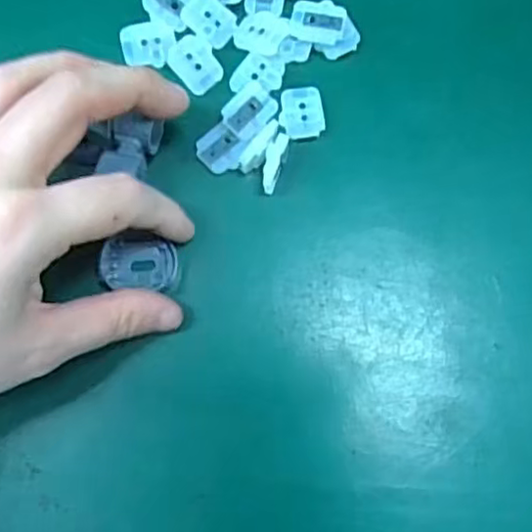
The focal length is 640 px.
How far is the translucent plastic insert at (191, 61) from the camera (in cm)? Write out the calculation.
Edge pixels: (177, 41), (214, 85)
Physical size: about 2.4 cm
Size in the image = sqrt((214 - 177)^2 + (85 - 41)^2) = 57 px
Depth = focal length * physical size / size in the image = 640 * 2.4 / 57 = 26.9 cm
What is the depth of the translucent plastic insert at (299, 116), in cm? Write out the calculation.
Edge pixels: (302, 87), (302, 139)
Physical size: about 2.1 cm
Size in the image = 139 - 87 = 52 px
Depth = focal length * physical size / size in the image = 640 * 2.1 / 52 = 25.8 cm
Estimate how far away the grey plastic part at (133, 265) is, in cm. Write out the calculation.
Edge pixels: (97, 262), (179, 262)
Physical size: about 3.1 cm
Size in the image = 179 - 97 = 82 px
Depth = focal length * physical size / size in the image = 640 * 3.1 / 82 = 24.2 cm
